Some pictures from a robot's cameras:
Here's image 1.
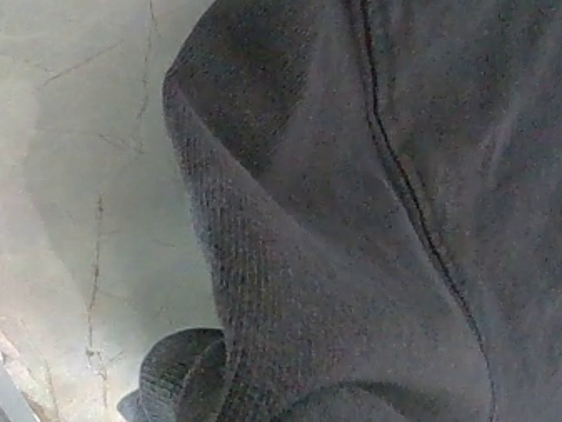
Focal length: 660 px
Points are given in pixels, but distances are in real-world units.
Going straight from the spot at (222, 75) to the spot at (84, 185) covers 4.4 centimetres.
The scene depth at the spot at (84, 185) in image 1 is 15.7 centimetres.
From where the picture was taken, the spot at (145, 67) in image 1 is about 14.8 centimetres away.
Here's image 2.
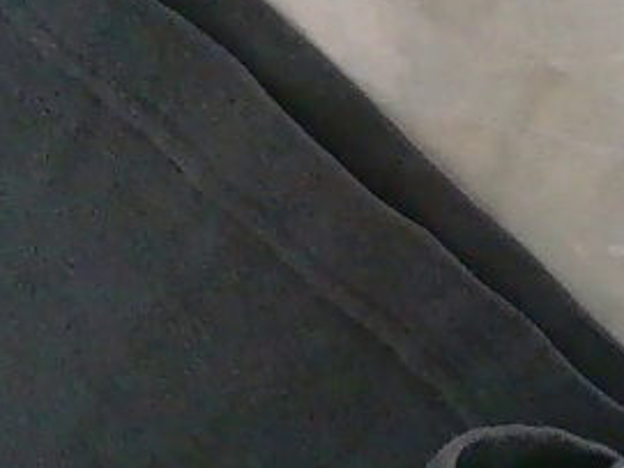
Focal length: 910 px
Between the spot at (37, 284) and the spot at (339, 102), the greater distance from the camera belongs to the spot at (37, 284).
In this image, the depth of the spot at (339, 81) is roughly 15.0 centimetres.
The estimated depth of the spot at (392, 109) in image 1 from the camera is 17.8 centimetres.
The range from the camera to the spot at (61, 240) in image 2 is 17.2 centimetres.
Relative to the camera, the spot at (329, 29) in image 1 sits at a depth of 15.5 centimetres.
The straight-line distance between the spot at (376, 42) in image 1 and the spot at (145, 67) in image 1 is 5.7 centimetres.
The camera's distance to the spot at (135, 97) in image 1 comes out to 15.1 centimetres.
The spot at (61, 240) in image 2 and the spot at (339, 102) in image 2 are 5.9 centimetres apart.
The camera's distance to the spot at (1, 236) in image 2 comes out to 17.5 centimetres.
